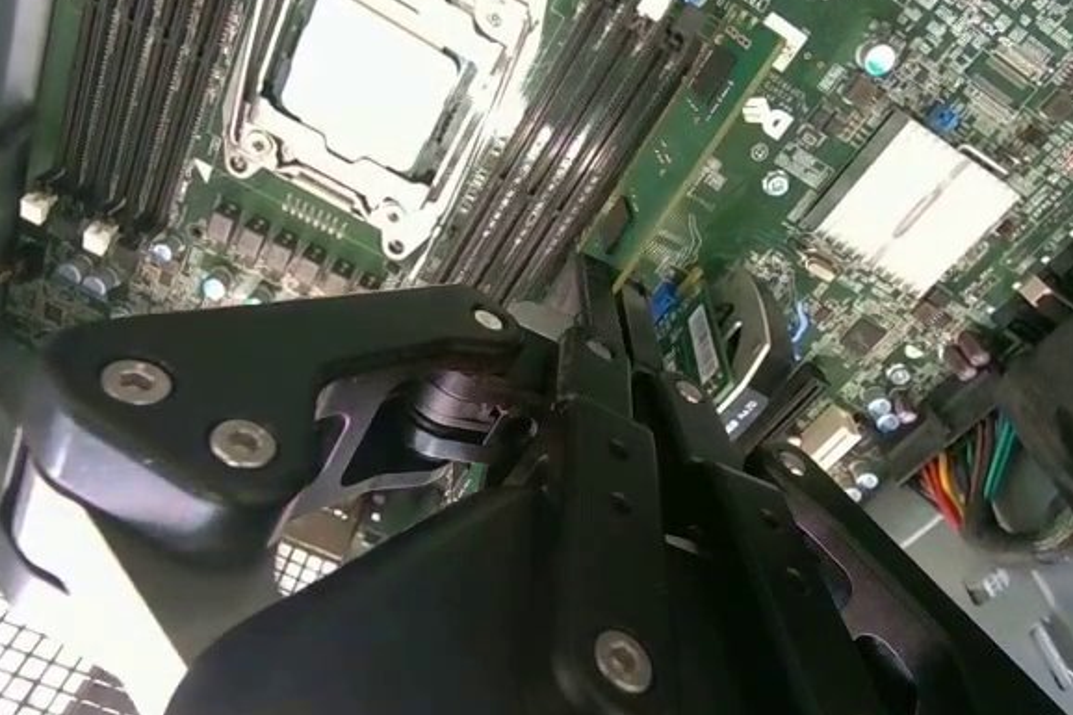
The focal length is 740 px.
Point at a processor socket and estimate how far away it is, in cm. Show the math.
Position in the image: (374, 75)
Edge pixels: (243, 33), (507, 127)
Apparent span = sqrt((507 - 243)^2 + (127 - 33)^2) = 280 px
Physical span: about 8.1 cm
Depth = focal length * physical span / apparent span = 740 * 8.1 / 280 = 21.4 cm
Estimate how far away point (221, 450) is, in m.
0.07
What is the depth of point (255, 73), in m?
0.22
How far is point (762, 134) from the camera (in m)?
0.22
